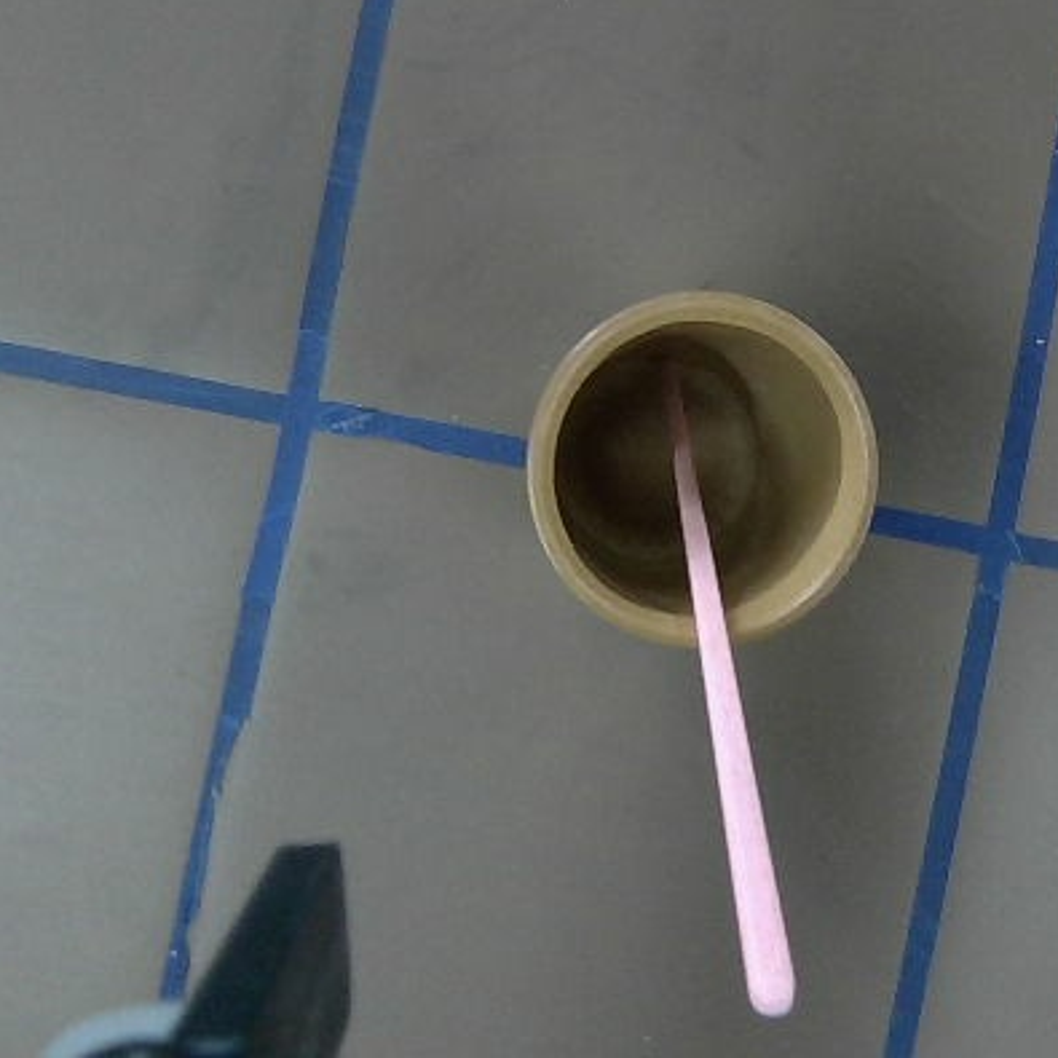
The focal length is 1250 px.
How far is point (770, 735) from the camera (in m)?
0.41
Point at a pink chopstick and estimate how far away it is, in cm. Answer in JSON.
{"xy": [764, 944], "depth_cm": 21.0}
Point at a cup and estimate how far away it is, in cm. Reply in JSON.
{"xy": [783, 429], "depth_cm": 36.1}
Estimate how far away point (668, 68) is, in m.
0.41
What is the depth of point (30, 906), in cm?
39.9
